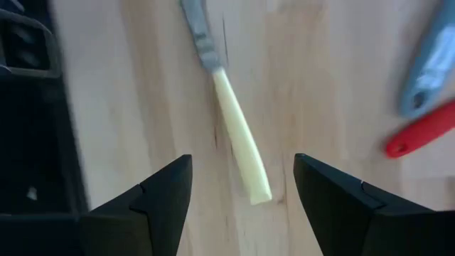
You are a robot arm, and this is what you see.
A bar sliding in from the right side of the image would reach which one last, the pale yellow handle @ 245,150 or the red spatula @ 436,123?
a. the pale yellow handle
b. the red spatula
Answer: a
Sharing only one half of the picture, right or left, which half would mostly show the red spatula @ 436,123?
a. right
b. left
Answer: a
